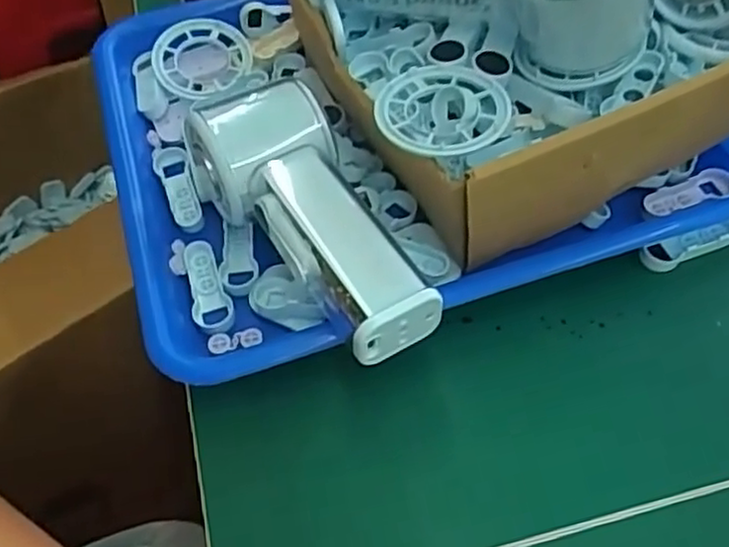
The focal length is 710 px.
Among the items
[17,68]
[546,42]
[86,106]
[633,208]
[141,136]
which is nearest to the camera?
[546,42]

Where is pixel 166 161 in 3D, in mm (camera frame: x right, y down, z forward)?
(-108, -61, 385)

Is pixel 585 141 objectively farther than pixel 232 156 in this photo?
No

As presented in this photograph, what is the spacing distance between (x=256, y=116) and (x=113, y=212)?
1.277 ft

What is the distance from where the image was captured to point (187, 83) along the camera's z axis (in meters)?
0.414

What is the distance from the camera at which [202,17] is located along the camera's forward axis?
427 millimetres

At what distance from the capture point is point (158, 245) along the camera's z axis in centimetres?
35.6

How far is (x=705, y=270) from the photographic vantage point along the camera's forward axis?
343mm

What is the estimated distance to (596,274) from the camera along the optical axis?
1.122 ft

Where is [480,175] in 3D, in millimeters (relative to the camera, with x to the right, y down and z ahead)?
(46, -39, 281)

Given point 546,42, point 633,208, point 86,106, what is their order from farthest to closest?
point 86,106 → point 633,208 → point 546,42

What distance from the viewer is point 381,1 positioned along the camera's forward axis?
0.337 metres

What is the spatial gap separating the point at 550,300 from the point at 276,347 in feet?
0.435

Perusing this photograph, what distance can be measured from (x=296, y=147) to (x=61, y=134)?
0.607 m

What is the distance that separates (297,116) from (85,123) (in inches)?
23.05

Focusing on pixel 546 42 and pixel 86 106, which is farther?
pixel 86 106

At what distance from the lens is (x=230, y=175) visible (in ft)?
1.070

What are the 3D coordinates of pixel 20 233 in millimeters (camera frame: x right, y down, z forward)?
(-411, -48, 844)

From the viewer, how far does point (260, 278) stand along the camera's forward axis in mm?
344

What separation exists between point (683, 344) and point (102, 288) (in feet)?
1.385

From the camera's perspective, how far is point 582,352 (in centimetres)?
32.7

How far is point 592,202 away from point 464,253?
64 millimetres

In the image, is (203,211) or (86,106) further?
(86,106)
